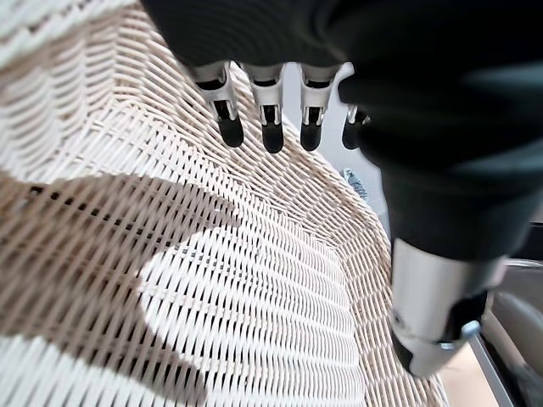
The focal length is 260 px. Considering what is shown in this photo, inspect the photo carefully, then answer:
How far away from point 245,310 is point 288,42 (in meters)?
0.16

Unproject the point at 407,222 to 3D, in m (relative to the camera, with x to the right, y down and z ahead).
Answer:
(0.030, 0.001, 0.062)

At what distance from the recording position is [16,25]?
0.282 feet

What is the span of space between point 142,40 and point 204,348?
19.5 centimetres

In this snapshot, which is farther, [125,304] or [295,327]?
[295,327]

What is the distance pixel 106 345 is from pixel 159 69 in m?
0.17

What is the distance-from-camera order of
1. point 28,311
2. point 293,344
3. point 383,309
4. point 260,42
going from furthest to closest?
1. point 383,309
2. point 293,344
3. point 28,311
4. point 260,42

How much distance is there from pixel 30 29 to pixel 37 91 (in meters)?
0.03

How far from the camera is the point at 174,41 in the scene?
2.89 inches

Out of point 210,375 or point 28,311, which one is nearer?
point 28,311

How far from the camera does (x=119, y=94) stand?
0.18m

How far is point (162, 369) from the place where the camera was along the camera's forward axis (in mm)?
129

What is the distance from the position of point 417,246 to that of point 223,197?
0.18 m

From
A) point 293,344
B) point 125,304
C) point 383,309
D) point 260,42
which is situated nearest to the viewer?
point 260,42

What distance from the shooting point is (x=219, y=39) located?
0.227 feet

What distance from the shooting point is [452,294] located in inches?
2.54

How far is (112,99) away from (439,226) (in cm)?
20.5

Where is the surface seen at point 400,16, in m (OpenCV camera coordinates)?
(0.020, -0.033, 0.043)

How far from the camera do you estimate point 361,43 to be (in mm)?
50

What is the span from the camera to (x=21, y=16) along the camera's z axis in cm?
8.6

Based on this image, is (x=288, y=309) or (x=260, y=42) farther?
(x=288, y=309)

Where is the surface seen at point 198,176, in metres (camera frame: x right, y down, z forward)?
(-0.062, -0.033, 0.210)

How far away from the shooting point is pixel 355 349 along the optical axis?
0.875ft
